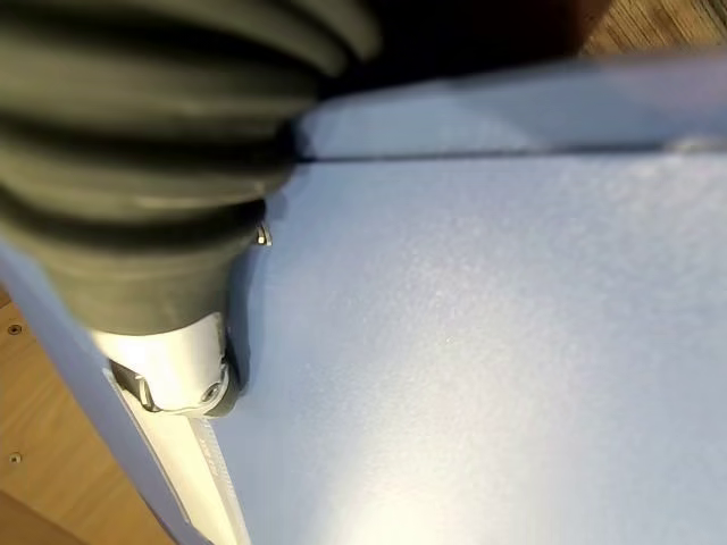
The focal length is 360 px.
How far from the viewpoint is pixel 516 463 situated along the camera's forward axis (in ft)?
0.274

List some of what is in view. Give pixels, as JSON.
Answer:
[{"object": "blue cover", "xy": [477, 341]}]

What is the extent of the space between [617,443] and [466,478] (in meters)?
0.040

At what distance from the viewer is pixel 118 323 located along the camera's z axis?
0.311 ft

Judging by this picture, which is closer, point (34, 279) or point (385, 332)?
point (385, 332)

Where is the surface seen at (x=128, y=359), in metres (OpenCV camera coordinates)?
(-0.065, 0.021, 0.106)

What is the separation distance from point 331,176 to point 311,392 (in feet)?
0.226

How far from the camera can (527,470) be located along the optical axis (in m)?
0.083

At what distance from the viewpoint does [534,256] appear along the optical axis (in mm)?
62

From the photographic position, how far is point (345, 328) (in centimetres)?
9.1

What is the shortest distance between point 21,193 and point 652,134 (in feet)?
0.362

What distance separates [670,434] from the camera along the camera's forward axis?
63 mm

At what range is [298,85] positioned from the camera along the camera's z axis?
66 millimetres

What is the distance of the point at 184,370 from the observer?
109 millimetres

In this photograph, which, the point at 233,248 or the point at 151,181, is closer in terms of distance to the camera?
the point at 151,181

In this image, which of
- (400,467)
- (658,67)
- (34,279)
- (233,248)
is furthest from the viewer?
(34,279)

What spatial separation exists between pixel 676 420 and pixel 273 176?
3.47 inches

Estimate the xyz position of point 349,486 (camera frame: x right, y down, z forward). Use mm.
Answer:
(1, 72, 129)
